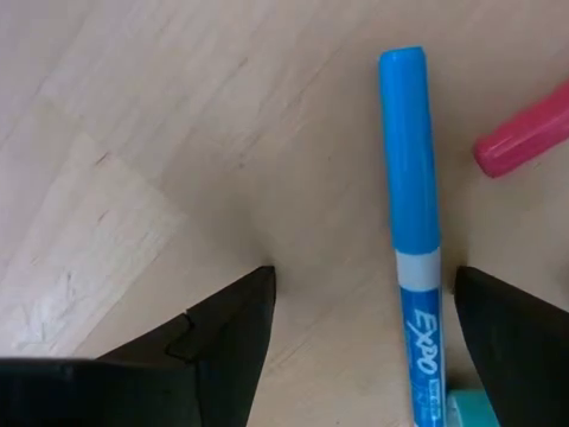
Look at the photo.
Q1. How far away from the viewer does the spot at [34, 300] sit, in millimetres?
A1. 115

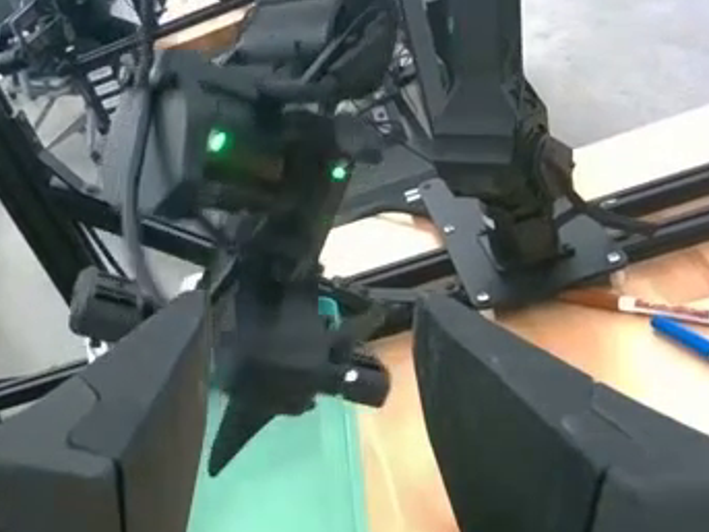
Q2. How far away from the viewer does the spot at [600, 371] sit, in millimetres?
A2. 517

